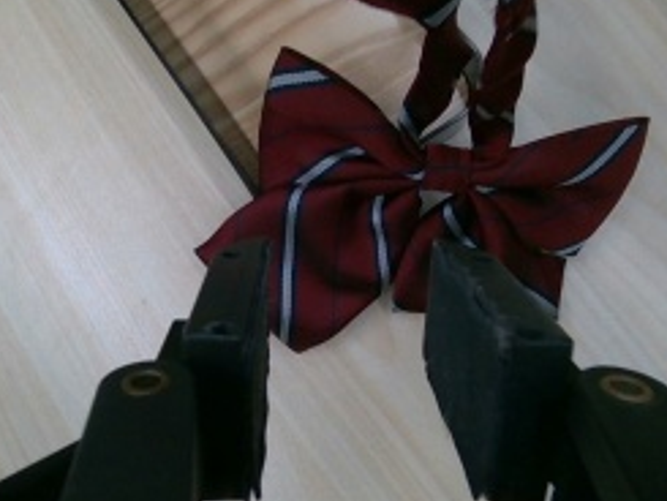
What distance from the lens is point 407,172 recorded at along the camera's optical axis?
7.97 inches

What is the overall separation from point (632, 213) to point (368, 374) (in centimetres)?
12.3

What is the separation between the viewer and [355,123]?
0.195 meters

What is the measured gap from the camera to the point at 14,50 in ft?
0.852

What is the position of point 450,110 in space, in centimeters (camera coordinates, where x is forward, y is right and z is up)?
(24.0, 4.6, 5.6)

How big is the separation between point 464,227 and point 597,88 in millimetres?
90

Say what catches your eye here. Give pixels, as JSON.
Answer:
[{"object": "striped red bow tie", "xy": [423, 205]}]

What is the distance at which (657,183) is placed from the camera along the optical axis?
0.799 ft

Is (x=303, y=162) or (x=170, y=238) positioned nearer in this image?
(x=303, y=162)

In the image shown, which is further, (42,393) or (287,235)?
(42,393)

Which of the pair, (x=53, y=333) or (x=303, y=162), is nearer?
(x=303, y=162)

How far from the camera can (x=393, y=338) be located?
24.4cm

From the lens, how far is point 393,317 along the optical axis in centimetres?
24.4

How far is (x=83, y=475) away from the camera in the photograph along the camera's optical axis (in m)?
0.054

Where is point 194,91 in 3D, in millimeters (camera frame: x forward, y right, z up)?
(246, -59, 67)

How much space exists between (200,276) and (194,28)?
10.6 cm

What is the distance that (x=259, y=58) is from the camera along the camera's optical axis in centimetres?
24.5

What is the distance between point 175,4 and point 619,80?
188mm
